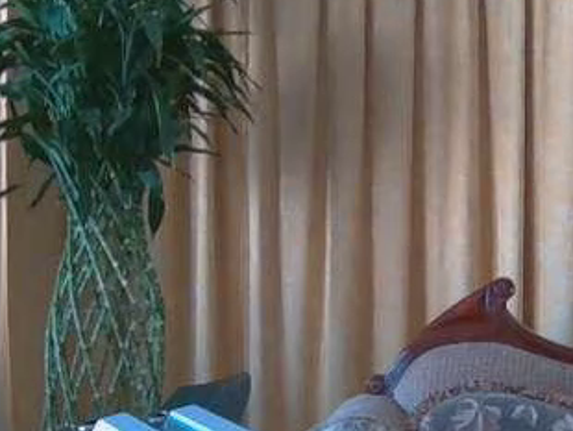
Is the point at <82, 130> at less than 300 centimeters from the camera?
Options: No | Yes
Yes
